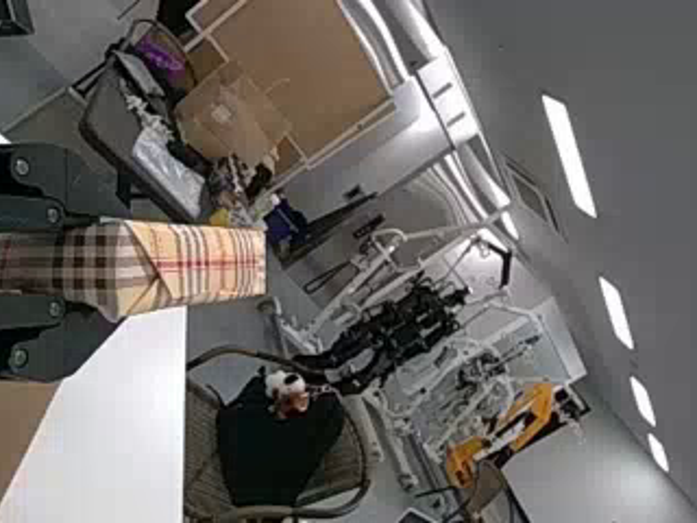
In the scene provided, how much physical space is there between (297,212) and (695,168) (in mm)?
3719

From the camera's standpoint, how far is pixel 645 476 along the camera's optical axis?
25.890ft

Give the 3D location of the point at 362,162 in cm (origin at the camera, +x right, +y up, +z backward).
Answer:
(16.4, 123.5, -591.1)

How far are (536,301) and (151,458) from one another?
23.513 ft

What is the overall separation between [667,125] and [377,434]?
129.51 inches

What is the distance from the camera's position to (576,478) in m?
8.114

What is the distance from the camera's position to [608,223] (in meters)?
4.191

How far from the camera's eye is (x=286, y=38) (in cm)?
323.7

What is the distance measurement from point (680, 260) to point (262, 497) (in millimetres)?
3488

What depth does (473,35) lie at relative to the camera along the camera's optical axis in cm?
425.2

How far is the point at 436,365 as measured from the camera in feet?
17.191

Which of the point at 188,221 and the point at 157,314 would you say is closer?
the point at 157,314

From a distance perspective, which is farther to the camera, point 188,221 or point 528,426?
point 528,426

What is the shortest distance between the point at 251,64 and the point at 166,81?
2.202ft

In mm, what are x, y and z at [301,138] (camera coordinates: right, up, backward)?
(-377, 973, -3717)

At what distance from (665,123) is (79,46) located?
356.6 cm

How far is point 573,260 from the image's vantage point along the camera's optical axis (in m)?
5.553

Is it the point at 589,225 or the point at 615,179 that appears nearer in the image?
the point at 615,179

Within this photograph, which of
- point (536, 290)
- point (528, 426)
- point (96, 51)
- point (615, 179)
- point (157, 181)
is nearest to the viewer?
point (157, 181)

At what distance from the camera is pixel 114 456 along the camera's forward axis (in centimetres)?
52.8

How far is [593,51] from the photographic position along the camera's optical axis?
9.503ft

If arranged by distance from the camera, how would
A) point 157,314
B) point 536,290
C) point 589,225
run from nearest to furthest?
point 157,314 → point 589,225 → point 536,290

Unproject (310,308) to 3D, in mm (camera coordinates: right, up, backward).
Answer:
(-392, -471, -4750)
